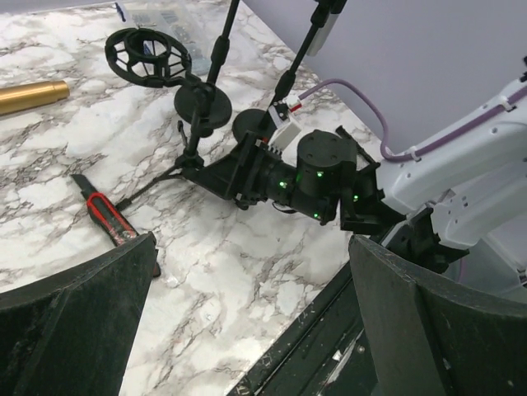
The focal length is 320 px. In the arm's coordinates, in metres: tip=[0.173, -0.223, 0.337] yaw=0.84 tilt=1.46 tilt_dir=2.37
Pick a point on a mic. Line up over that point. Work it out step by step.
Mic: at (319, 40)
Where the gripper would land: (168, 348)
Error right in the picture ~ 0.129 m
Error up in the picture ~ 0.399 m
Picture right, in the arm's axes = (cos(yaw), sin(yaw)) = (cos(0.84), sin(0.84)) = (0.667, 0.745)
Picture up, in the arm's axes = (-sin(yaw), cos(yaw)) = (-0.745, 0.667)
Move = error right * picture right + error up * picture up = 0.129 * (0.667, 0.745) + 0.399 * (-0.745, 0.667) = (-0.211, 0.362) m
Goal = tip + move = (0.173, -0.223) + (-0.211, 0.362) = (-0.038, 0.139) m
Length of the move = sqrt((-0.211)**2 + 0.362**2) = 0.419 m
Lined up before the move (within 0.02 m)? 0.419 >= 0.02, so no
